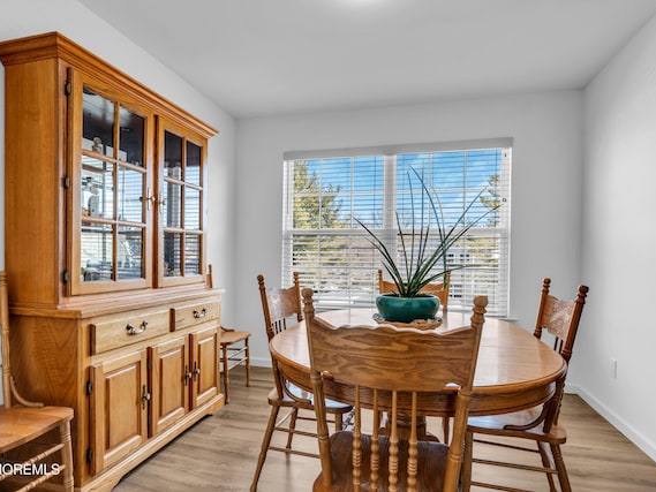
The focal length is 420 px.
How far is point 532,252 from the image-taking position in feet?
11.8

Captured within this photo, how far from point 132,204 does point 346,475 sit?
173 centimetres

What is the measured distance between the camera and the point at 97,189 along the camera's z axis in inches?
78.5

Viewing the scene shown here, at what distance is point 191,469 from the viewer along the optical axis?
2152mm

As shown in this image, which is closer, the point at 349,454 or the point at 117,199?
the point at 349,454

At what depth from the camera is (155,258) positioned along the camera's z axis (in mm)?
2382

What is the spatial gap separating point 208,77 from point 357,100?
130cm

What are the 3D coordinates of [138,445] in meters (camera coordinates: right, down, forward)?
(-0.98, 1.03, 2.12)

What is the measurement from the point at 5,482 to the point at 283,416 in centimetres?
162

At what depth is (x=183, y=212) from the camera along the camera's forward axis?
2.69m

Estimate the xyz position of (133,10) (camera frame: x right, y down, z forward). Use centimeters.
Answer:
(-112, -135, 234)

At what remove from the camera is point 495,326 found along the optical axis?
2.25 metres

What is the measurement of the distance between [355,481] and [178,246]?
1.91 m

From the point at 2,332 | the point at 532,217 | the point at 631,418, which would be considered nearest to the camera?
the point at 2,332

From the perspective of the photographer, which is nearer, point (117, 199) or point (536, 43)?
point (117, 199)

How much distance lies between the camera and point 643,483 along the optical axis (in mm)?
2145

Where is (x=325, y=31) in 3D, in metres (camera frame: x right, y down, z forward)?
(-0.02, -1.33, 2.59)

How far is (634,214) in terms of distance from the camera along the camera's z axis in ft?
8.94

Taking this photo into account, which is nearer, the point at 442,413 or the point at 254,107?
the point at 442,413

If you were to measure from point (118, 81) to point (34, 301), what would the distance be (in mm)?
1136

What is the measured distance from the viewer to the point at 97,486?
6.02ft

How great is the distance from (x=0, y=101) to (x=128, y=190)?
0.66 metres

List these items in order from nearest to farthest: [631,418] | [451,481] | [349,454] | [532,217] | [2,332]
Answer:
[451,481] < [349,454] < [2,332] < [631,418] < [532,217]
